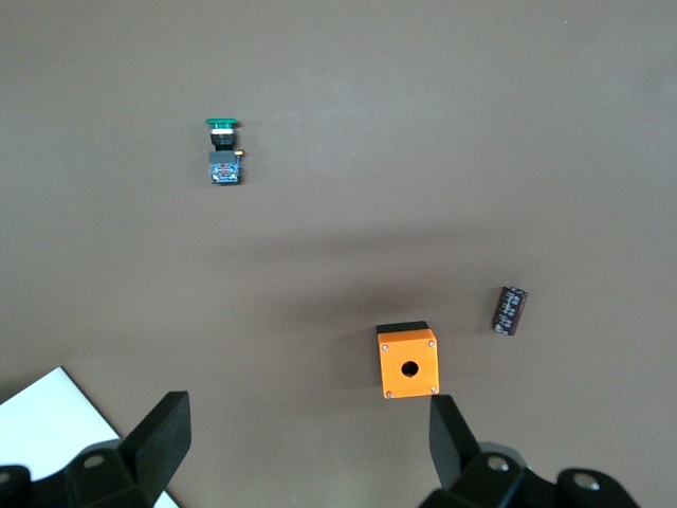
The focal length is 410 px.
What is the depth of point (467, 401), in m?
0.60
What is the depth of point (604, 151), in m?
0.53
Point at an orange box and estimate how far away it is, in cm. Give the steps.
Location: (407, 344)
Endpoints: (405, 322), (412, 396)
Size in the image = √((412 - 405)² + (396 - 322)²) = 74 px
Actual size ≈ 9.6 cm
Distance = focal length × actual size / size in the image = 410 × 9.6 / 74 = 53.2 cm
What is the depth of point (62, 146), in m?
0.53
